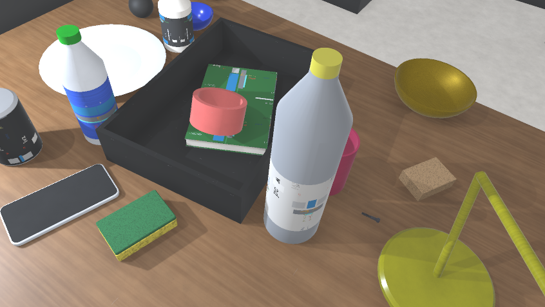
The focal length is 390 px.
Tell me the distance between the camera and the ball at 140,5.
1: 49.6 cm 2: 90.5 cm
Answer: 2
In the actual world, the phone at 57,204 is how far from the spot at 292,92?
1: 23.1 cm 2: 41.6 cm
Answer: 2
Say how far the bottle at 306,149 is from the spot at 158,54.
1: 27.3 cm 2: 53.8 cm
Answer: 2
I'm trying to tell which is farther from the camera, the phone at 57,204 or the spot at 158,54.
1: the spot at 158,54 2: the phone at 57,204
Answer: 1
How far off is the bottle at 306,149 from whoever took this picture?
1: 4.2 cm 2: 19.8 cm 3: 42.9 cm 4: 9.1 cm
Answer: 3
